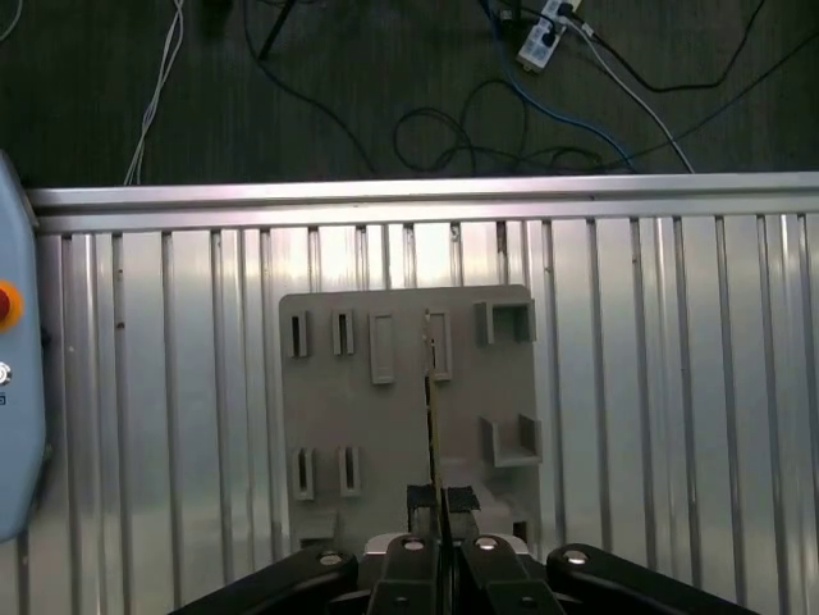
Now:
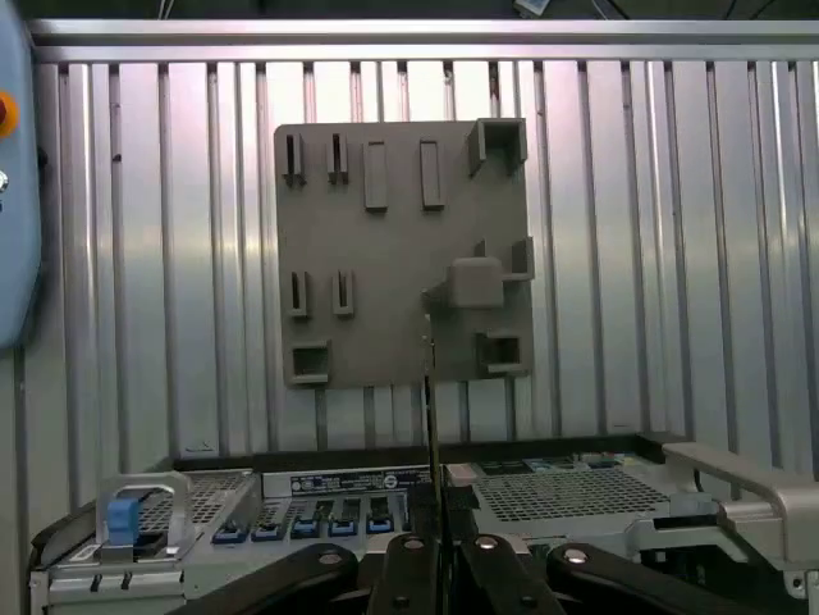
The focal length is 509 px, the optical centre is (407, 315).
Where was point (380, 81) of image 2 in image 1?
[386, 244]
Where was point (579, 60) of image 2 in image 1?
[587, 218]
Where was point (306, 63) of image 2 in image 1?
[311, 227]
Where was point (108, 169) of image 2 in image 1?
[111, 338]
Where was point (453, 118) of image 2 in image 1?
[461, 282]
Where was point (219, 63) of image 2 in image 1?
[223, 230]
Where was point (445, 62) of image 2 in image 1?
[453, 222]
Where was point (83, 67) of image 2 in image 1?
[86, 236]
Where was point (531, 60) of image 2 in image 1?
[539, 219]
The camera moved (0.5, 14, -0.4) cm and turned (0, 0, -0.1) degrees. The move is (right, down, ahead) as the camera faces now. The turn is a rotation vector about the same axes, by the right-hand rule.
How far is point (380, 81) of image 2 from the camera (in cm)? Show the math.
In image 1: (386, 244)
Lens distortion: small
With the camera's turn undone = (386, 244) rotated by (0, 0, 0.1) degrees = (386, 244)
Shift in y = 244 − 81 = 163 px
Pixels from centre = 244 − 315 = -71 px
Depth = (focal length × move down − pixels from centre × move ahead) ÷ shift = (509 × 14 − (-71) × (-0.4)) ÷ 163 = (7126 − 28.4) ÷ 163 = 7097.6 ÷ 163 = 43.5 cm
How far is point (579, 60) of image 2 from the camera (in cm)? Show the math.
In image 1: (587, 218)
Lens distortion: small
With the camera's turn undone = (587, 218) rotated by (0, 0, 0.1) degrees = (587, 218)
Shift in y = 218 − 60 = 158 px
Pixels from centre = 218 − 315 = -97 px
Depth = (focal length × move down − pixels from centre × move ahead) ÷ shift = (509 × 14 − (-97) × (-0.4)) ÷ 158 = (7126 − 38.8) ÷ 158 = 7087.2 ÷ 158 = 44.9 cm
